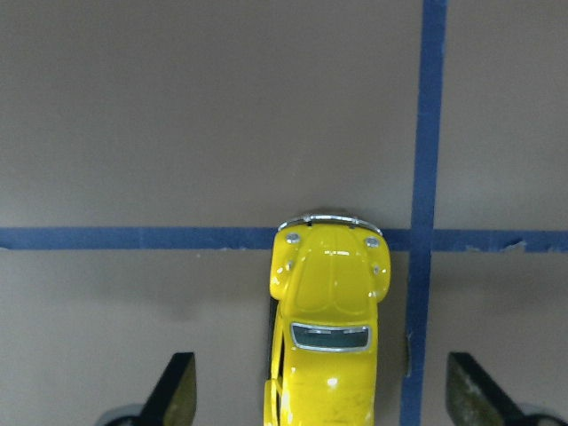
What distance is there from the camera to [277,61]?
168mm

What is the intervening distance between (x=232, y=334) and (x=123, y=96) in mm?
112

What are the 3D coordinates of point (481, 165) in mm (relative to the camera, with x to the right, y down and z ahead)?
(84, -21, 177)

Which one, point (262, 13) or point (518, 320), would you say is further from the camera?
point (518, 320)

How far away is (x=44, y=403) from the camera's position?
186 mm

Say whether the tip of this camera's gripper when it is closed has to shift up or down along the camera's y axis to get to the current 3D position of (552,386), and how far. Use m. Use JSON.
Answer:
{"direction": "down", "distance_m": 0.024}

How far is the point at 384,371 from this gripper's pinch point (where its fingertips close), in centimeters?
4.6

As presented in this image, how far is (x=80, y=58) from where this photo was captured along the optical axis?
166mm

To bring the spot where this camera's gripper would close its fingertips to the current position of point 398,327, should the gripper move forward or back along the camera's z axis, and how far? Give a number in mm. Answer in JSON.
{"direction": "forward", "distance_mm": 27}

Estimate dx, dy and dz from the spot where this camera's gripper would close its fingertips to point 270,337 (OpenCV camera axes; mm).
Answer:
(-20, -2, 25)

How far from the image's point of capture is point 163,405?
0.368ft

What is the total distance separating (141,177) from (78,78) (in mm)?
46

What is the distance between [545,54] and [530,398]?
15.6cm

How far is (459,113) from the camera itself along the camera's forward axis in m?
0.17

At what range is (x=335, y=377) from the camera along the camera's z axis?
150 millimetres

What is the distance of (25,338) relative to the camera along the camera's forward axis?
0.18 metres

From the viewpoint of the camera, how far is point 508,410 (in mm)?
110

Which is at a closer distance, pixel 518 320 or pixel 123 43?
pixel 123 43

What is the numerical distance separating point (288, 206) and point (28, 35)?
125mm

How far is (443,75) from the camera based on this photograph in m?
0.17

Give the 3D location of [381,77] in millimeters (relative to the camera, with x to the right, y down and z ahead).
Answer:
(39, -57, 171)

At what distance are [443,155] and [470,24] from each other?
5.4 cm

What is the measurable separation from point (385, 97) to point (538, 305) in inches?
4.62

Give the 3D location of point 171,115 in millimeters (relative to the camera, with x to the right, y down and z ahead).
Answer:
(-47, -41, 170)
